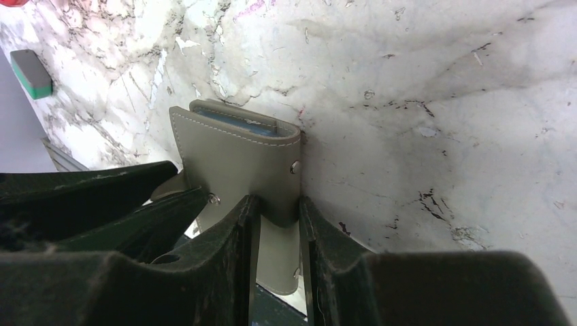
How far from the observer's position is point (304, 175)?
144 millimetres

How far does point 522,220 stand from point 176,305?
100 mm

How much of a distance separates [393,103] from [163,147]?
18.8 cm

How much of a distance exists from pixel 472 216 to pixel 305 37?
88 millimetres

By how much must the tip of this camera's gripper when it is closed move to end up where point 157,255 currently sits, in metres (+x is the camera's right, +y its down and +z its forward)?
(-0.063, 0.028, 0.002)

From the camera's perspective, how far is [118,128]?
0.277 metres

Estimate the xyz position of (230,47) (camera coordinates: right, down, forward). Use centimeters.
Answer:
(-2.8, -5.5, 13.8)

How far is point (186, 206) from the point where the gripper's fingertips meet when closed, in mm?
50

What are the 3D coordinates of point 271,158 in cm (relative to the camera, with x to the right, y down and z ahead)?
(-0.8, -0.3, 12.9)

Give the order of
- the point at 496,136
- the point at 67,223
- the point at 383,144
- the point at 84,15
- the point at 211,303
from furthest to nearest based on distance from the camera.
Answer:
the point at 84,15 → the point at 67,223 → the point at 383,144 → the point at 496,136 → the point at 211,303

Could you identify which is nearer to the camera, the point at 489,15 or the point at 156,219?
the point at 489,15

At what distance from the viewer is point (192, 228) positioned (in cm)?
25.7

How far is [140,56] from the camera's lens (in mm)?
193

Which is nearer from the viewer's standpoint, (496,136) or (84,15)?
(496,136)

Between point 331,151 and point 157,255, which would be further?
point 157,255

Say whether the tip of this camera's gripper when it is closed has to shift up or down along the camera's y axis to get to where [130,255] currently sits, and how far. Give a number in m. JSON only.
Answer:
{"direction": "down", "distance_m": 0.022}

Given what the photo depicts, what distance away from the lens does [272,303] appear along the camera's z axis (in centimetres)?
23.1

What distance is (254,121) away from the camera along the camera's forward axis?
14.7cm

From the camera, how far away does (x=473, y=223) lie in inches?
3.97

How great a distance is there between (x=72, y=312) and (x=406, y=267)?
3.5 centimetres

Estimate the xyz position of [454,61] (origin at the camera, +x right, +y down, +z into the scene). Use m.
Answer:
(0.047, -0.030, 0.084)

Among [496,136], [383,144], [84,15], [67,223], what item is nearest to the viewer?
[496,136]

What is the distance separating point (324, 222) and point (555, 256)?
0.233 feet

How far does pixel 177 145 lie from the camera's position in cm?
16.8

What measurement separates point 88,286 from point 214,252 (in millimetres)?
47

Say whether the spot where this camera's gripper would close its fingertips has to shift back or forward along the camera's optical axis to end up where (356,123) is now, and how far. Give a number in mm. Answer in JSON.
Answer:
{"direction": "back", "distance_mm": 36}

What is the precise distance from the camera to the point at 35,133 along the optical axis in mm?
537
